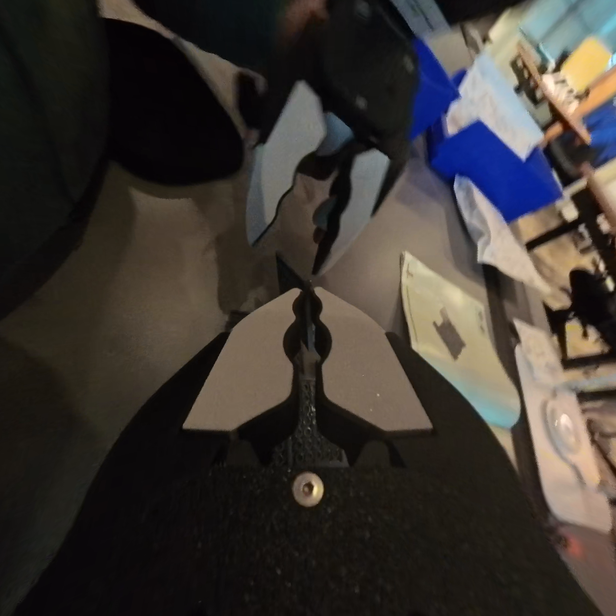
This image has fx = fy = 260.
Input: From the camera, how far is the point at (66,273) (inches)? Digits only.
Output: 6.6
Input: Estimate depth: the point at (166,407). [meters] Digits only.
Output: 0.069
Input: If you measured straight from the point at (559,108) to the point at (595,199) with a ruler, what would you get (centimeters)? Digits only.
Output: 138.5
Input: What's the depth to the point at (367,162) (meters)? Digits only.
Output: 0.172
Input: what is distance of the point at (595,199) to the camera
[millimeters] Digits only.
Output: 1597
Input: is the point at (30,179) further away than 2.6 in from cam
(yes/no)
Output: Yes.
